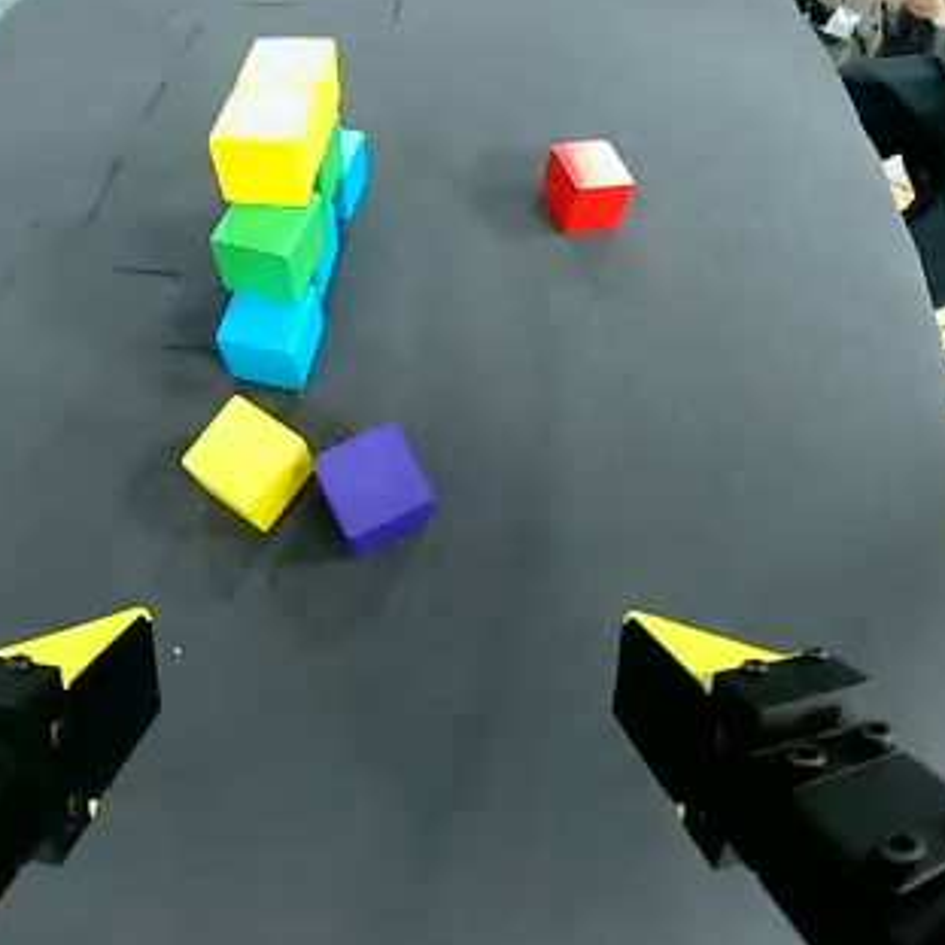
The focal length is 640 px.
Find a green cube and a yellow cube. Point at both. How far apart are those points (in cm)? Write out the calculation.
Green cube: pixel (271, 250), depth ~ 20.4 cm
Yellow cube: pixel (250, 463), depth ~ 20.3 cm
Gap in the image plane ~ 6.9 cm
Depth gap = 20.4 - 20.3 = 0.1 cm
Straight-line distance = sqrt(gap in the image plane**2 + depth gap**2) = sqrt(6.9**2 + 0.1**2) = 6.9 cm
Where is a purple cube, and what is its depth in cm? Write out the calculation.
Position in the image: (378, 493)
Opposite edges: (331, 509), (419, 467)
Span in pixels = sqrt((419 - 331)**2 + (509 - 467)**2) = 98 px
True span ~ 3.1 cm
Distance from the camera = focal length * true span / span in pixels = 640 * 3.1 / 98 = 20.2 cm
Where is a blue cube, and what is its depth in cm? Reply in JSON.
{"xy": [271, 341], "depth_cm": 22.2}
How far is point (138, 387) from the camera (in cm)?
24.8
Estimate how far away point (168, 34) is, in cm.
36.6
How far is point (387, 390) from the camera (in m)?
0.25
